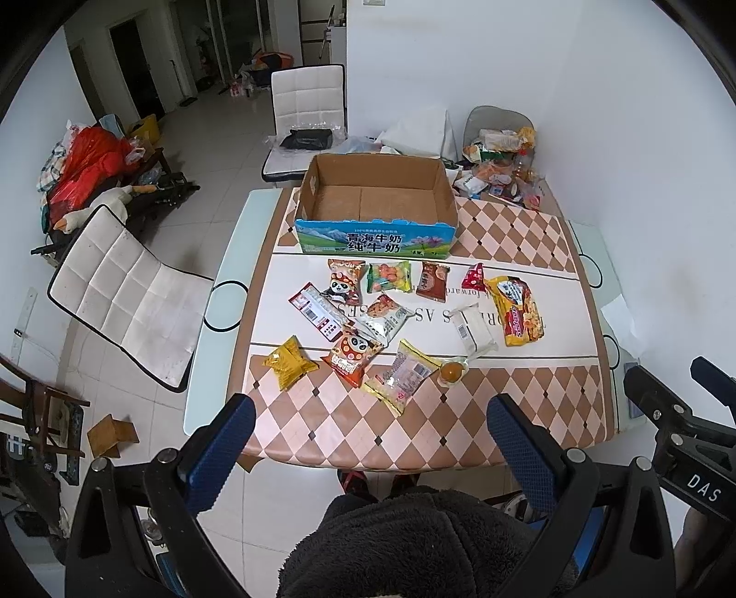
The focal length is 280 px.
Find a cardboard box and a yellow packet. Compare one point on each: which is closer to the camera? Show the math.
Cardboard box: at (361, 204), depth ≈ 61.5 cm
Yellow packet: at (287, 362), depth ≈ 46.6 cm
Comparison: 46.6 < 61.5
Closer: yellow packet
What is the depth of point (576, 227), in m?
0.64
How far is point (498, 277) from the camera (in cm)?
55.6
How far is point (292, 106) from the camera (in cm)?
112.0
